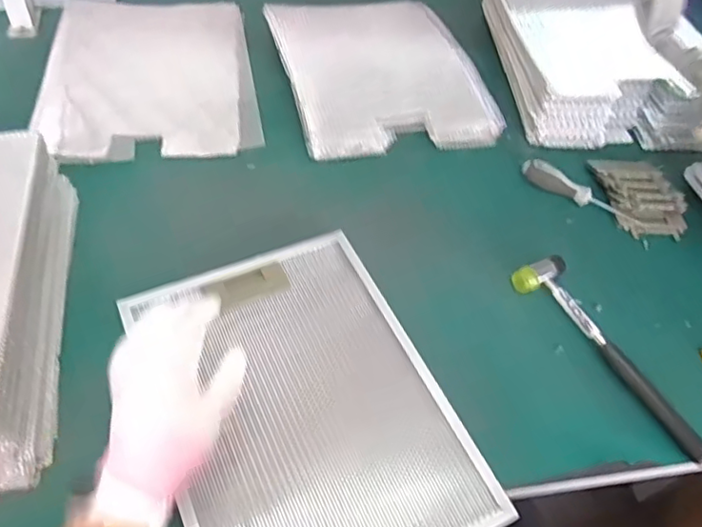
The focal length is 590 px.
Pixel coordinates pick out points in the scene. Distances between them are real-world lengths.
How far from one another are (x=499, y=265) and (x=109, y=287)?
1.565 feet

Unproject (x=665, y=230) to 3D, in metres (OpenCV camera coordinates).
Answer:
(0.383, -0.041, 0.735)

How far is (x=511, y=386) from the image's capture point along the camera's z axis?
667 mm

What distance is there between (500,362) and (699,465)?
20.5 cm

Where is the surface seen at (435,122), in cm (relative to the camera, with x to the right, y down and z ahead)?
(11.3, -18.8, 78.7)

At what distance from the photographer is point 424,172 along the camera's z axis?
0.755 m

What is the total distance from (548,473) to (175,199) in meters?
0.537

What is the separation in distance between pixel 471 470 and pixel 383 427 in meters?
0.086

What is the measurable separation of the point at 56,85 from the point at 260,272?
401 millimetres

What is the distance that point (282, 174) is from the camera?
76.4cm

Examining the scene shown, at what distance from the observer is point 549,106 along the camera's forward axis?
2.508 ft

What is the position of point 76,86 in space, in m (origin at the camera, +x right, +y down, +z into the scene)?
(-0.364, -0.236, 0.761)

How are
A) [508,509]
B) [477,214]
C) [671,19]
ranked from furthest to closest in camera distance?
[477,214]
[508,509]
[671,19]

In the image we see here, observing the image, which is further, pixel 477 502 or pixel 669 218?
pixel 669 218

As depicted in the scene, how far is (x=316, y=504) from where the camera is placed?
0.506 meters

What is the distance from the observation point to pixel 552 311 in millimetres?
644

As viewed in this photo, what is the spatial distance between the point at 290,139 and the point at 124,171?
8.31 inches

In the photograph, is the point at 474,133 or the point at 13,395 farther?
the point at 474,133

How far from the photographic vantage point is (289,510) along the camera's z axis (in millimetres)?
496

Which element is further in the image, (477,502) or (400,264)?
(400,264)

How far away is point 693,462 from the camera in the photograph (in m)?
0.554

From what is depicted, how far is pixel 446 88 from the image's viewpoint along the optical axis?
0.806m

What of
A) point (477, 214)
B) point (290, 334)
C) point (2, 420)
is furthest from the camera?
point (477, 214)
